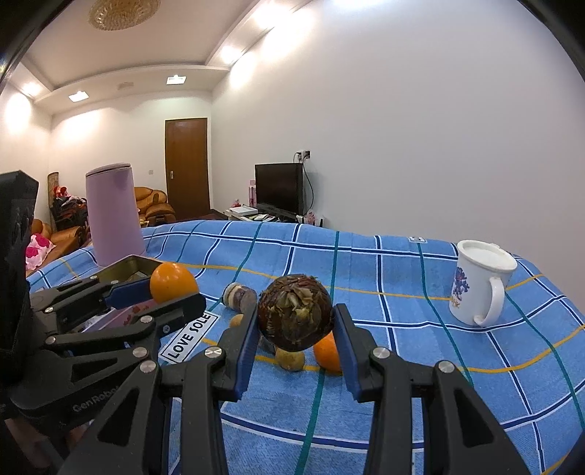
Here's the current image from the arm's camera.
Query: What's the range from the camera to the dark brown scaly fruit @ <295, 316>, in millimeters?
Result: approx. 99 mm
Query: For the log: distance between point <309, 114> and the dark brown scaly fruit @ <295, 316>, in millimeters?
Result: approx. 1980 mm
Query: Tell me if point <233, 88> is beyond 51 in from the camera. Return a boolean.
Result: true
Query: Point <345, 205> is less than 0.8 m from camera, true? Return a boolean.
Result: false
